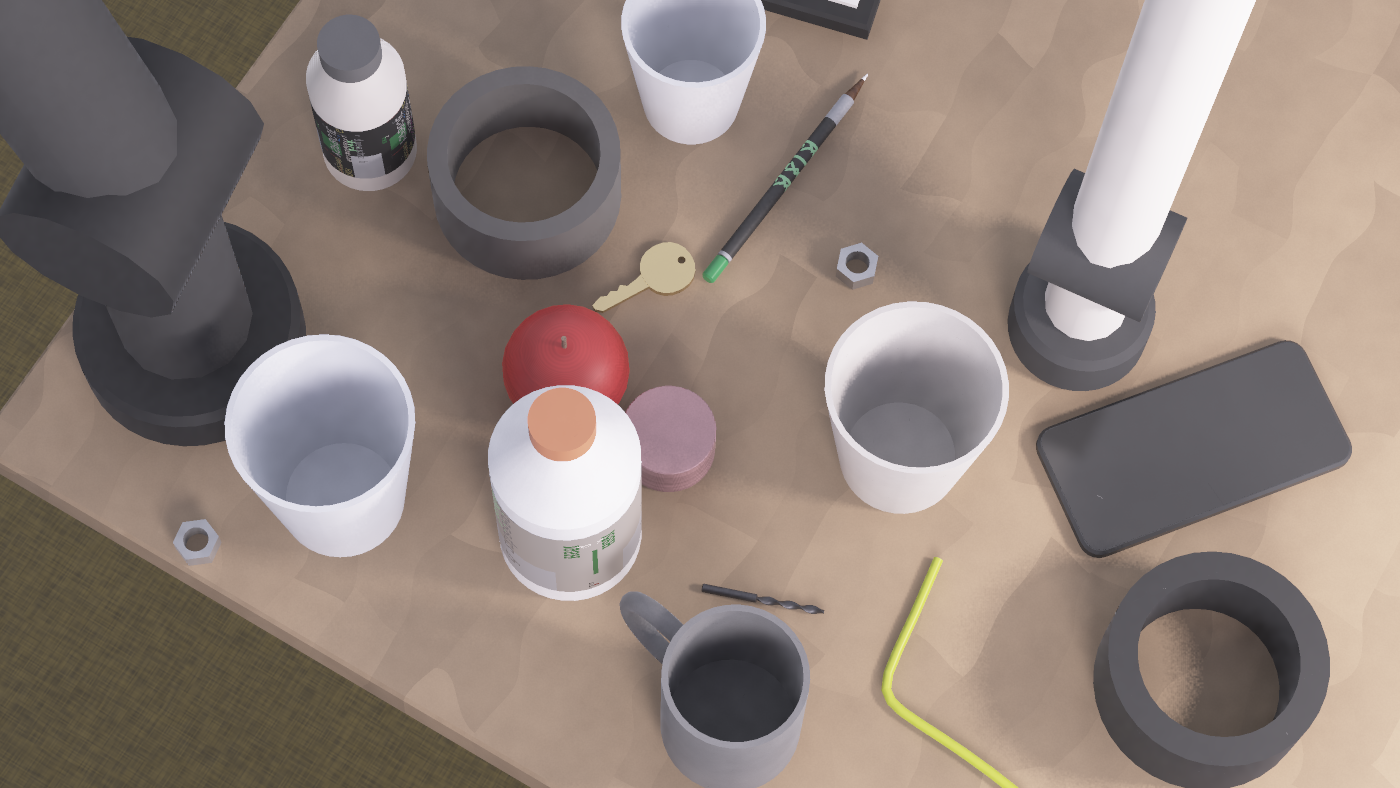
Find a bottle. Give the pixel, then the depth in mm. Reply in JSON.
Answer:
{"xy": [567, 491], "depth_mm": 1279}

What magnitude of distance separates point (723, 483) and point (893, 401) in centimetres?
9.4

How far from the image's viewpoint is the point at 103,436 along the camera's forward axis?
141.9cm

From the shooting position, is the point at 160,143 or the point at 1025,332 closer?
the point at 160,143

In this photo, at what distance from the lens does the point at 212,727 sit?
2.071 meters

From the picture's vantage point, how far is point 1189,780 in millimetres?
1352

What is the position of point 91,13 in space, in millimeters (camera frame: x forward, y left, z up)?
(1138, 241, 150)

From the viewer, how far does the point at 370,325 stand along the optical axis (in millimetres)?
1443

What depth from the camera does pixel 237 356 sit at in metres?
1.398

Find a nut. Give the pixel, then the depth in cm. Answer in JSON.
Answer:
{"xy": [192, 530], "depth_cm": 139.5}

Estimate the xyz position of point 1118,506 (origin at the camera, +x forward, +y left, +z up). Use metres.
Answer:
(1.407, -0.205, -0.055)

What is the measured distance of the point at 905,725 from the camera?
54.08 inches

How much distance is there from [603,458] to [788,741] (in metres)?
0.158

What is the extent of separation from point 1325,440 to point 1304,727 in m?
0.164

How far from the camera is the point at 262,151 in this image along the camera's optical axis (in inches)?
58.11

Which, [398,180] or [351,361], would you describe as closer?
[351,361]

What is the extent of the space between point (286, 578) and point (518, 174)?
0.794 ft

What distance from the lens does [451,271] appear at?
4.770 feet

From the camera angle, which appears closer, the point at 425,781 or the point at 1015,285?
the point at 1015,285
